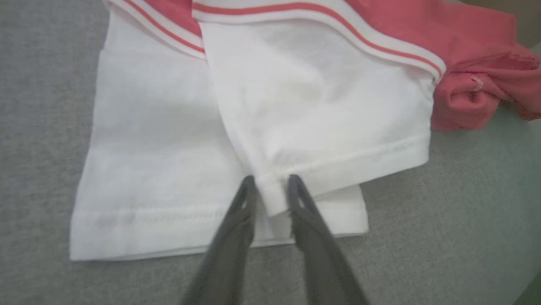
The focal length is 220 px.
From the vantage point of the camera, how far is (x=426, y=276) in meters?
0.13

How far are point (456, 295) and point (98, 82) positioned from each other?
244mm

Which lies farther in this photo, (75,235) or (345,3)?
(345,3)

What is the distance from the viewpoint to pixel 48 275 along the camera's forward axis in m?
0.07

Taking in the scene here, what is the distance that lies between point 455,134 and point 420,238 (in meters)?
0.11

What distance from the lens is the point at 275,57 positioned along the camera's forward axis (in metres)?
0.12

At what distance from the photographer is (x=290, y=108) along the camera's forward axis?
115mm

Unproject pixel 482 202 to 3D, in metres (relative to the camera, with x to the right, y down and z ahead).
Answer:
(0.178, 0.042, 0.175)

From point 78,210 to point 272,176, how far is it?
7.8 centimetres

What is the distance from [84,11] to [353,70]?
0.15 m

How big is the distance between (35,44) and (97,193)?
0.273ft

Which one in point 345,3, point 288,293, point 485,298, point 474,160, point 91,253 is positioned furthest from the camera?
point 474,160

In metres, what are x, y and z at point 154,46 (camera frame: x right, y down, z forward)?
(-0.056, -0.051, 0.107)

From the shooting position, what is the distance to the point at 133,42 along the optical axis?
0.336 feet

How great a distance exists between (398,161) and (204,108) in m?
0.10

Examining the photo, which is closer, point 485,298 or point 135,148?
point 135,148

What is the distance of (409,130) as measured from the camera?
120 mm

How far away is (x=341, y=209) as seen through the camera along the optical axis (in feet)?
0.37

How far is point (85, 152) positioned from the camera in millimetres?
91

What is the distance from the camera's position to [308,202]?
8.2 cm

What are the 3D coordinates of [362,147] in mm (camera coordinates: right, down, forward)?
(48, -3, 113)

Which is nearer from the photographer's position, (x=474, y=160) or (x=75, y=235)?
(x=75, y=235)

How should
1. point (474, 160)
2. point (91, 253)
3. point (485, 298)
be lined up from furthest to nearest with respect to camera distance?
1. point (474, 160)
2. point (485, 298)
3. point (91, 253)
